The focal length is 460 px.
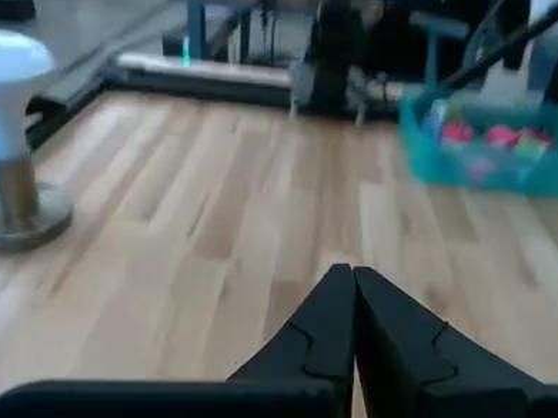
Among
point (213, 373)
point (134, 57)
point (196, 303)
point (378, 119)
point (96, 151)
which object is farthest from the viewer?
point (134, 57)

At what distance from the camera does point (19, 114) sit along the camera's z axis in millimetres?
407

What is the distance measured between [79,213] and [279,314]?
0.235 meters

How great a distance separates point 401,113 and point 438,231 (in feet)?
0.828

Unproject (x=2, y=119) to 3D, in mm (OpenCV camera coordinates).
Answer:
(-230, -75, 398)

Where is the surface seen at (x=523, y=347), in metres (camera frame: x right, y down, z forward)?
(0.204, 0.116, 0.371)

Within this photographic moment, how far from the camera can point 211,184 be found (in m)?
0.535

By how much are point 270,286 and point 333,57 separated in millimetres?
408

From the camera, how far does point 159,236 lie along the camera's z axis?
0.456 m

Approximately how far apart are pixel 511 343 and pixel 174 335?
0.276m

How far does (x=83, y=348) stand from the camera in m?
0.346

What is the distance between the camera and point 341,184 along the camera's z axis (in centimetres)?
55.6

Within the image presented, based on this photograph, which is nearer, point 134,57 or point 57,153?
point 57,153

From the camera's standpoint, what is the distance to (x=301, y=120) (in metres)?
0.696

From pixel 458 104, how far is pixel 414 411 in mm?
711

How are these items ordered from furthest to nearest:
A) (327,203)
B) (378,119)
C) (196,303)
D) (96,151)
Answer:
(378,119) > (96,151) > (327,203) > (196,303)

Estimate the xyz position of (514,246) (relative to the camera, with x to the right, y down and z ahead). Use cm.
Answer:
(25.4, 4.0, 48.1)

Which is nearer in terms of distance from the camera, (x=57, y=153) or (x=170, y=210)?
(x=170, y=210)

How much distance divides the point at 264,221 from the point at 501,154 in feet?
1.044

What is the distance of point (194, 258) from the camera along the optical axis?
0.432 m

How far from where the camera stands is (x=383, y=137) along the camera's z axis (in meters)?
0.672

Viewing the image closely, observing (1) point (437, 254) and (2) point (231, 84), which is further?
(2) point (231, 84)

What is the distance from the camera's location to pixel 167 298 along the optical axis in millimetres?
391
